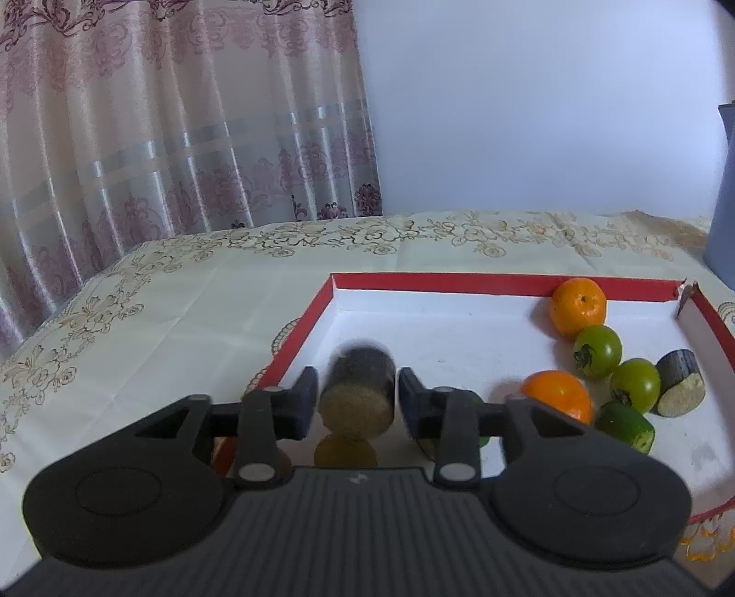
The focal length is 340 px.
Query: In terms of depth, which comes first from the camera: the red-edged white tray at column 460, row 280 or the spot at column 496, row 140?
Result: The red-edged white tray at column 460, row 280.
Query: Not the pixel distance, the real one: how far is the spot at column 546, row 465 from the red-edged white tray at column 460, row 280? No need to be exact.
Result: Roughly 0.20 m.
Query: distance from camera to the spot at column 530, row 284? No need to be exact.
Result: Roughly 0.23 m.
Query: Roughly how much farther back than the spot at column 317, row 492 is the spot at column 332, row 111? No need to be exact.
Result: Roughly 0.93 m.
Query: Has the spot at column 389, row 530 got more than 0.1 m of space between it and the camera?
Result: Nope.
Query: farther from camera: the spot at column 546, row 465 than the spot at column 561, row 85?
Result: Nope.
